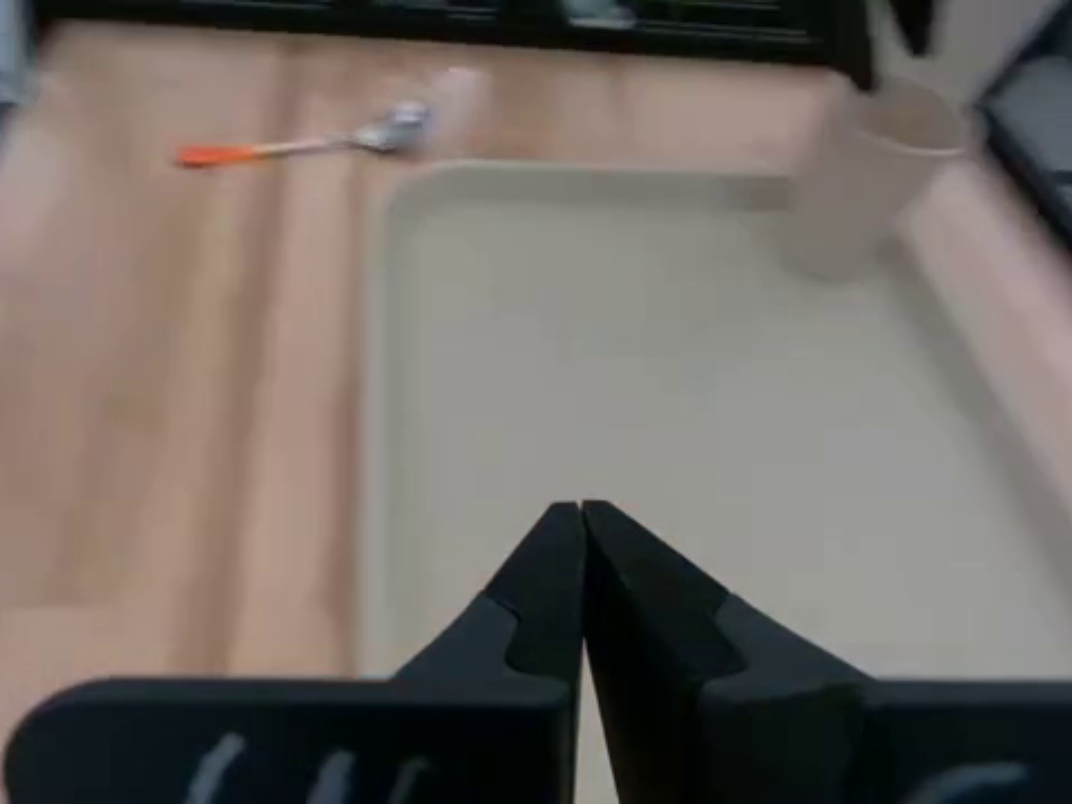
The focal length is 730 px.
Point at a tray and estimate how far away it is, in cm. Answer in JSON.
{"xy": [608, 360], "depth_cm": 39.4}
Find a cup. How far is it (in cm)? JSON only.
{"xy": [896, 132], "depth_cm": 40.6}
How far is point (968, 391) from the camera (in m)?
0.398
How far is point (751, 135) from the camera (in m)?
0.539
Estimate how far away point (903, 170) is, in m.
0.385
